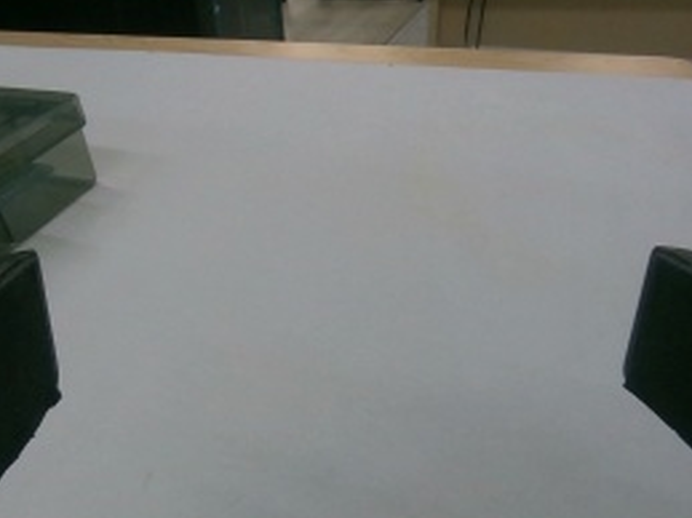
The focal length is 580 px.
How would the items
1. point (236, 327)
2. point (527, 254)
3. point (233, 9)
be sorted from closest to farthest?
point (236, 327) < point (527, 254) < point (233, 9)

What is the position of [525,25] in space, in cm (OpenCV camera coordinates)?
(42.6, -56.0, 145.0)

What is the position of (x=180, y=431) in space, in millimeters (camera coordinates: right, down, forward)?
(-50, 52, 171)

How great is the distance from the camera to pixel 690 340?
0.083 meters

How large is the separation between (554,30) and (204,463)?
1504 millimetres

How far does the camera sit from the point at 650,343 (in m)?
0.090

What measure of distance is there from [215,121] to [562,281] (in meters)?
0.230

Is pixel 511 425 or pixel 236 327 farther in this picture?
pixel 236 327

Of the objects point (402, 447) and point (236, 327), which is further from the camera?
point (236, 327)

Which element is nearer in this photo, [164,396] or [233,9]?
[164,396]

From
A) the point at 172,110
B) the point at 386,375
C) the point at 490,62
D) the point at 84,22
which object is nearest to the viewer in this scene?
the point at 386,375

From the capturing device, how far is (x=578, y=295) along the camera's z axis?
214mm

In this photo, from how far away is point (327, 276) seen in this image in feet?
0.754

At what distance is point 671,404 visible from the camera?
0.285 feet

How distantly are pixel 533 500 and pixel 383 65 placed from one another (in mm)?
331

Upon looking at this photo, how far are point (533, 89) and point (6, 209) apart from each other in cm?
29.9

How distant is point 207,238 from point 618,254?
0.550 feet

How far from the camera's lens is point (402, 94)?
37.2cm

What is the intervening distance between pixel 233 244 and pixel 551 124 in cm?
18.8

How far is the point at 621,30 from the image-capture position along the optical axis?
4.557ft

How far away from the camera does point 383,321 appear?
20.7cm

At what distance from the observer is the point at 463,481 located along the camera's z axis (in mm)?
155

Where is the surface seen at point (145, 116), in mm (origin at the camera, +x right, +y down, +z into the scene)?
(-129, -92, 368)
